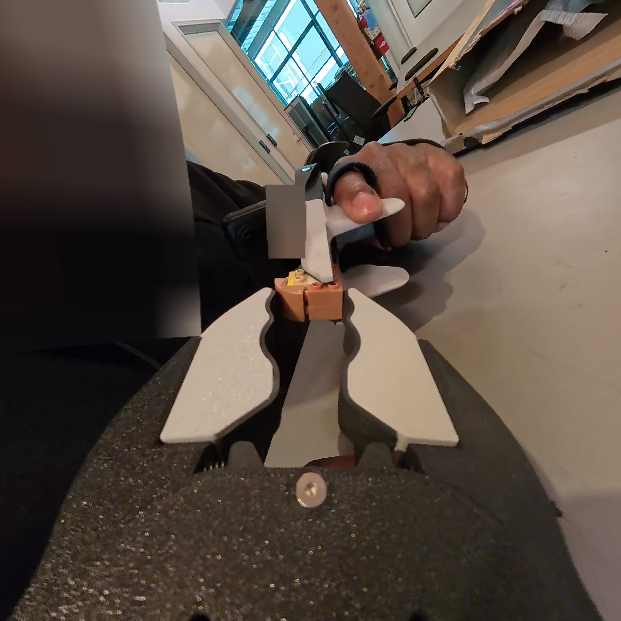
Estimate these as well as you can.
i need the depth for the table at pixel (504,302)
Use centimetres.
Answer: I'd say 16.6cm.
The small brick build at pixel (309,302) closer than the spot at pixel (101,402)? Answer yes or no.
Answer: Yes
So how far away from us is the spot at pixel (328,115) in this picture? Use centimetres.
Answer: I'd say 269.0cm.
By what amount is the spot at pixel (415,131) deeper than the spot at pixel (589,43)? Use centimetres.
Answer: Estimated 22.6cm.
